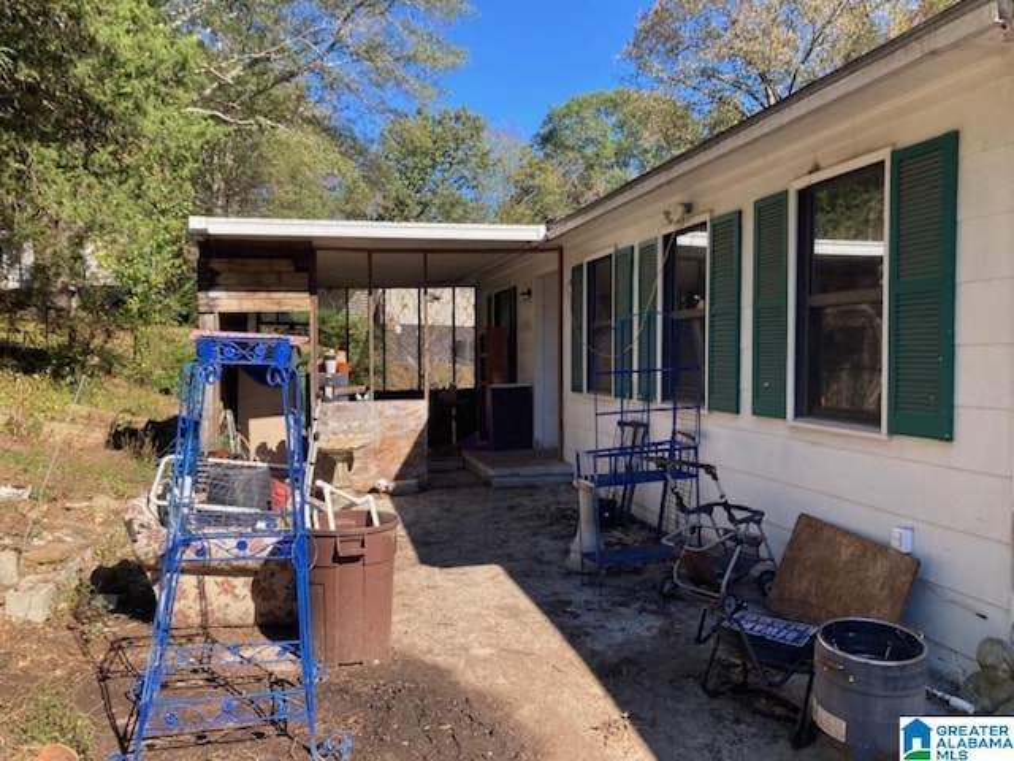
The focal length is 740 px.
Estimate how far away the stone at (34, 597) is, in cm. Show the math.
Endpoints: (4, 598), (57, 598)
Actual span ~ 27.4 cm
Span in the image = 57 - 4 = 53 px
Distance = focal length * actual span / span in the image = 740 * 27.4 / 53 = 382.6 cm
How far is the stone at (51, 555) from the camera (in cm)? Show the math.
Endpoints: (21, 556), (75, 550)
Actual span ~ 31.8 cm
Span in the image = sqrt((75 - 21)**2 + (556 - 550)**2) = 54 px
Distance = focal length * actual span / span in the image = 740 * 31.8 / 54 = 435.8 cm
